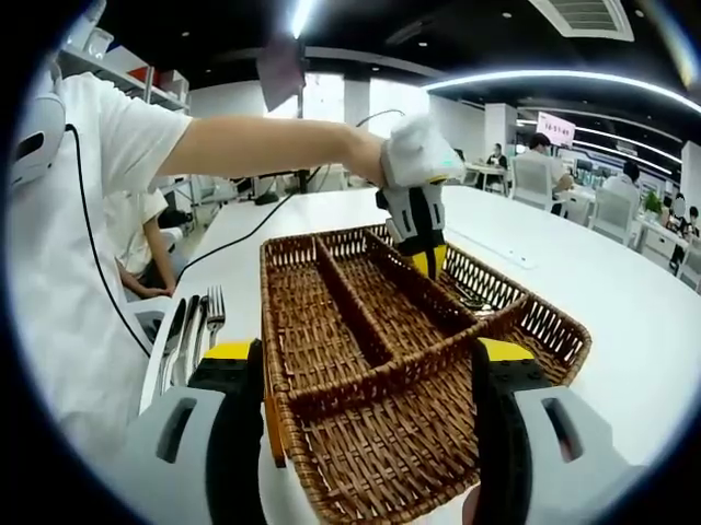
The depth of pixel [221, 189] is 289.6 cm.
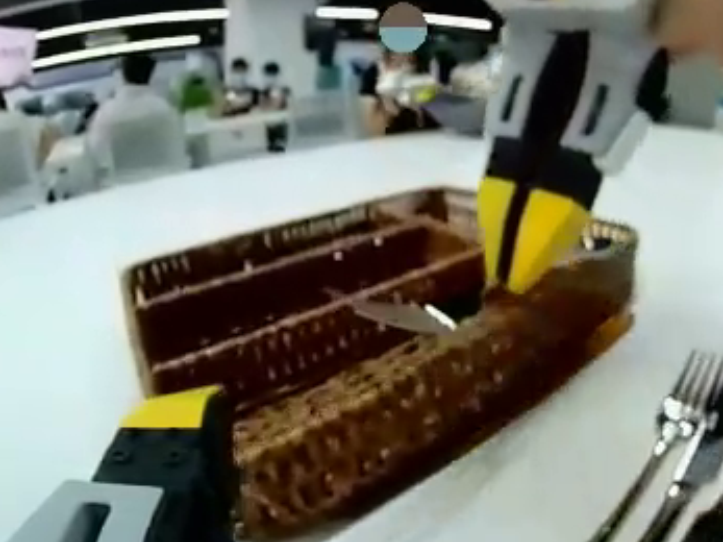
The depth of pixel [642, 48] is 13.6 cm.
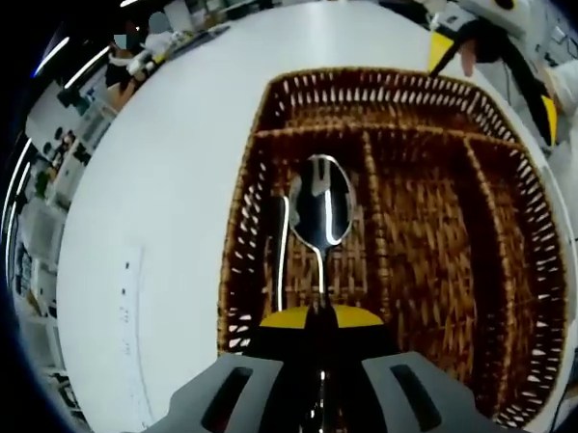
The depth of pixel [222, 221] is 17.3 cm.
